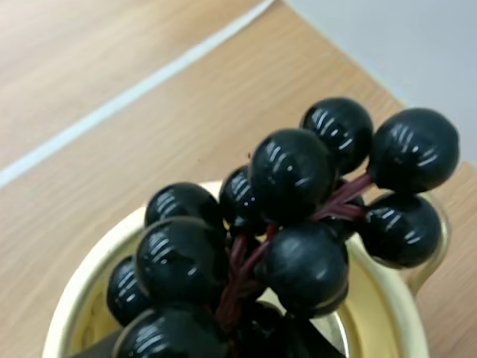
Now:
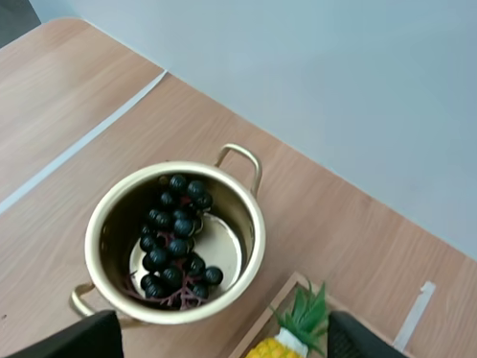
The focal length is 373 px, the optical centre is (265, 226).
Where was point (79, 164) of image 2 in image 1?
[109, 136]
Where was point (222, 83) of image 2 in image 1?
[375, 26]
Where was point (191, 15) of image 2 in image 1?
out of view
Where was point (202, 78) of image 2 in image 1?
[337, 13]
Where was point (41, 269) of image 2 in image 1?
[14, 310]
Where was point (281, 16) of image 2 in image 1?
out of view
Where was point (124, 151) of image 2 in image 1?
[182, 125]
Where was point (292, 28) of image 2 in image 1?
out of view
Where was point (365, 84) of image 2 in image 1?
out of view
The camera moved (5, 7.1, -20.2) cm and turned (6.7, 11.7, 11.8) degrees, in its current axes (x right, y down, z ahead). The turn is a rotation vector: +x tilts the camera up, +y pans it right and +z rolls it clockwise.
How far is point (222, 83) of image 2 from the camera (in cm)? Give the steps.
Match in image 1: (375, 26)
Lens distortion: small
With the camera's turn undone = (375, 26) rotated by (-6.7, -11.7, -11.8) degrees = (258, 74)
Parallax in x = 258 − 222 = 36 px
Pixels from centre = 258 − 265 = -7 px
Depth = (focal length × move right − pixels from centre × move ahead) / parallax = (373 × 5 − (-7) × (-20.2)) / 36 = (1865 − 141.4) / 36 = 1723.6 / 36 = 47.9 cm
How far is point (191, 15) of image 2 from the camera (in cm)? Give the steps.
Match in image 1: out of view, so can't triangulate
Depth ≈ 41.5 cm
